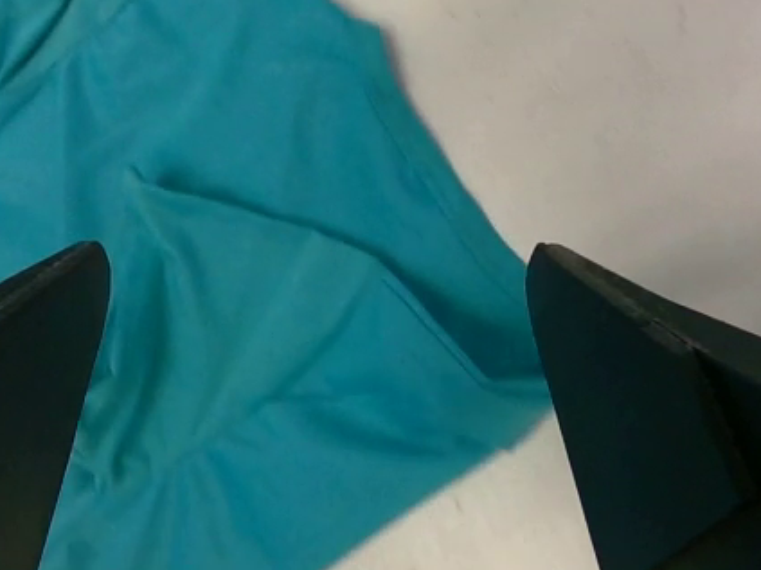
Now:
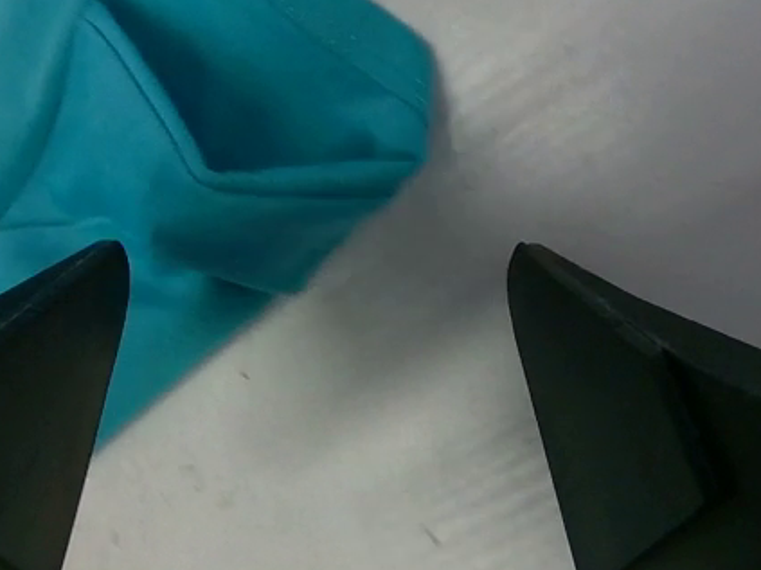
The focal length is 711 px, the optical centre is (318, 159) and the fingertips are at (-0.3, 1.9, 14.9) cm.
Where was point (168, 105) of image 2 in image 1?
[447, 336]
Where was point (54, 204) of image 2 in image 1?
[328, 385]
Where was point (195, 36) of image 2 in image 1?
[442, 293]
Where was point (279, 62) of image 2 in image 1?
[498, 315]
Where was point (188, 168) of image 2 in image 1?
[471, 376]
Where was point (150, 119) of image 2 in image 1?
[434, 343]
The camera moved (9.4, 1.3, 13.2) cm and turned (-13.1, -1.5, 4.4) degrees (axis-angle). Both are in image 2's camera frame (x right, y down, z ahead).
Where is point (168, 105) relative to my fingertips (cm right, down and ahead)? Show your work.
Match in image 1: (447, 336)
Lens distortion: small
With the camera's turn undone = (447, 336) rotated by (13.1, 1.5, -4.4) degrees = (469, 160)
Disparity in x = 469 − 168 = 301 px
Pixels from centre = 469 − 318 = 151 px
Depth = (focal length × move right − pixels from centre × move ahead) ÷ disparity = (711 × 9.4 − 151 × 13.2) ÷ 301 = (6683.4 − 1993.2) ÷ 301 = 4690.2 ÷ 301 = 15.6 cm
Right of the camera = (x − centre x) × depth ÷ focal length = (168 − 318) × 15.6 ÷ 711 = -3.3 cm
Down from the camera = (y − centre y) × depth ÷ focal length = (105 − 159) × 15.6 ÷ 711 = -1.2 cm
Offset = (right, down, depth) − fingertips = (-3.3, -1.2, 15.6) − (-0.3, 1.9, 14.9) = (-3.0, -3.1, 0.7) cm
Would the fingertips close on that exact spot? no
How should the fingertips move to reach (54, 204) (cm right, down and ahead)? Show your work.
Match in image 1: (328, 385)
Lens distortion: small
With the camera's turn undone = (328, 385) rotated by (13.1, 1.5, -4.4) degrees = (356, 214)
Disparity in x = 356 − 54 = 302 px
Pixels from centre = 356 − 318 = 38 px
Depth = (focal length × move right − pixels from centre × move ahead) ÷ disparity = (711 × 9.4 − 38 × 13.2) ÷ 302 = (6683.4 − 501.6) ÷ 302 = 6181.8 ÷ 302 = 20.5 cm
Right of the camera = (x − centre x) × depth ÷ focal length = (54 − 318) × 20.5 ÷ 711 = -7.6 cm
Down from the camera = (y − centre y) × depth ÷ focal length = (204 − 159) × 20.5 ÷ 711 = 1.3 cm
Offset = (right, down, depth) − fingertips = (-7.6, 1.3, 20.5) − (-0.3, 1.9, 14.9) = (-7.3, -0.6, 5.6) cm
Would the fingertips close on that exact spot? no
